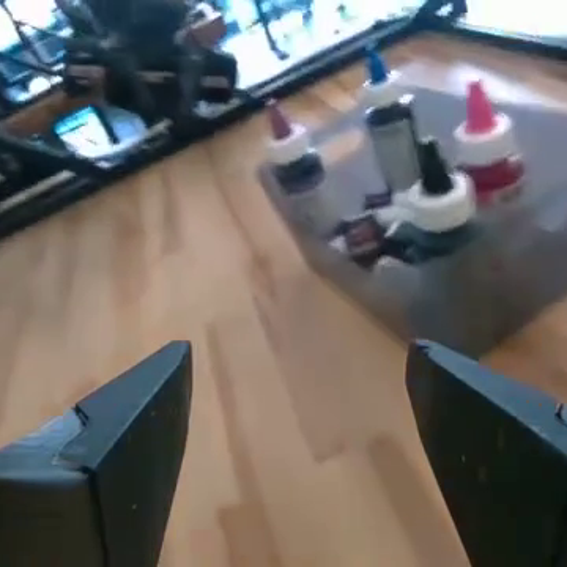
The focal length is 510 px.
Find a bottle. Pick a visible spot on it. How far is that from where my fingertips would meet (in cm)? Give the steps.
Where the fingertips would meet: pixel (312, 370), depth ≈ 10.9 cm
Bottle: pixel (490, 159), depth ≈ 26.2 cm
Ahead = object depth − fingertip depth = 26.2 − 10.9 = 15.3 cm
Right of the fingertips ≈ 10.7 cm
Down from the fingertips ≈ -8.2 cm
Straight-line distance = √(ahead² + right² + down²) = √(15.3² + 10.7² + (-8.2)²) = 20.4 cm
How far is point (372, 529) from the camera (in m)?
0.231
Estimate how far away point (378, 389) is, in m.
0.289
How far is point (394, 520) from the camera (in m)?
0.231
